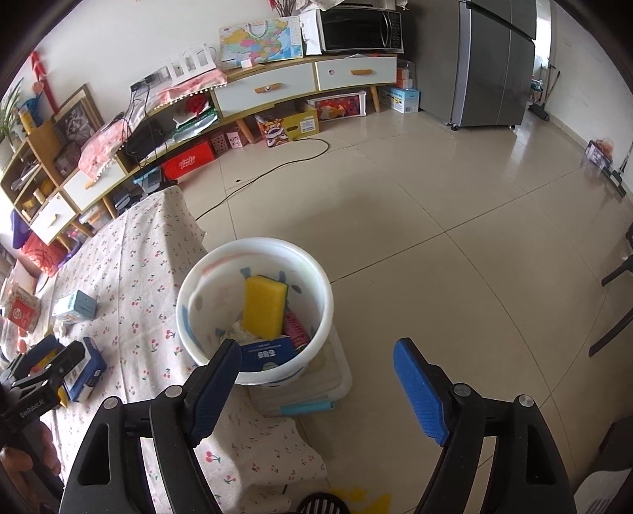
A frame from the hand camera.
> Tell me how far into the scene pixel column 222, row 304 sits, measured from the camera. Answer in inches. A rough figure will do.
14
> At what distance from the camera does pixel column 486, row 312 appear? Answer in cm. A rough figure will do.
52
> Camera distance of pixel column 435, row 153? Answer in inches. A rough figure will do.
35
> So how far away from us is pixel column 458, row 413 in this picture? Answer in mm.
60
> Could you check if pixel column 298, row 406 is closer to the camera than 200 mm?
No.
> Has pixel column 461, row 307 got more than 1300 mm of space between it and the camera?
No.
